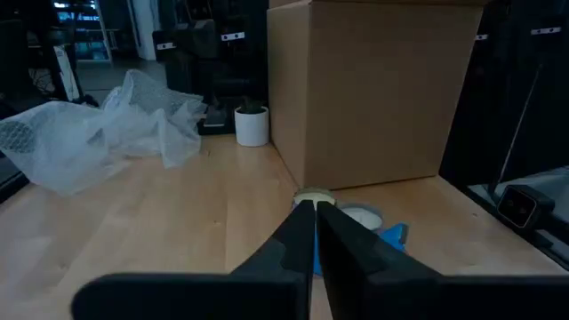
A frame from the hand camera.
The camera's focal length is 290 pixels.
In this image, the depth of the box near (368, 59) is roughly 37.5 cm.
The box near (368, 59) lies to the gripper's right.
Measured in the wrist cam image, the box near (368, 59)'s vertical distance from the end effector's aim line is 5.5 cm up.
